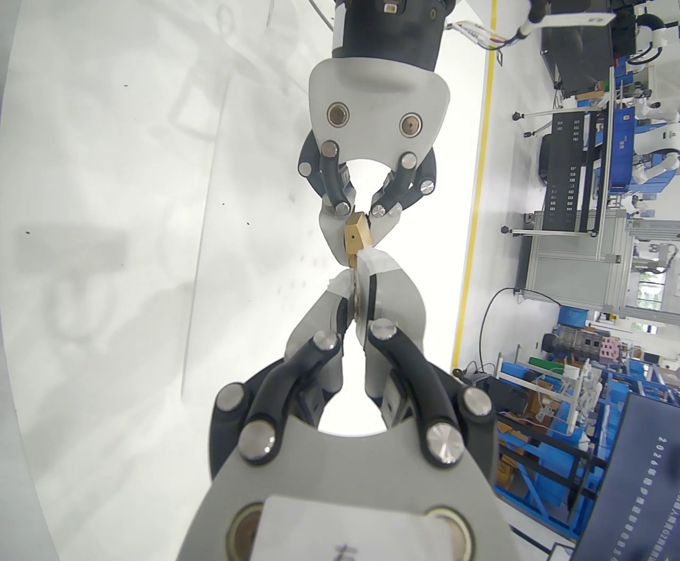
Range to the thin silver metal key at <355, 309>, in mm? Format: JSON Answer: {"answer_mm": 116}
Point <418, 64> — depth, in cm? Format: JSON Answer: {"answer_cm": 12.4}
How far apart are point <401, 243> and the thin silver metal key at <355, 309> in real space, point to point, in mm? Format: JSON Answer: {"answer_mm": 283}
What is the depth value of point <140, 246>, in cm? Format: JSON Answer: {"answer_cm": 18.9}
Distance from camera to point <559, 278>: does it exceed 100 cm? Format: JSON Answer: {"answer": true}
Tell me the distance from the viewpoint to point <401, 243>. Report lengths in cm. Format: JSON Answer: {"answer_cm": 38.0}
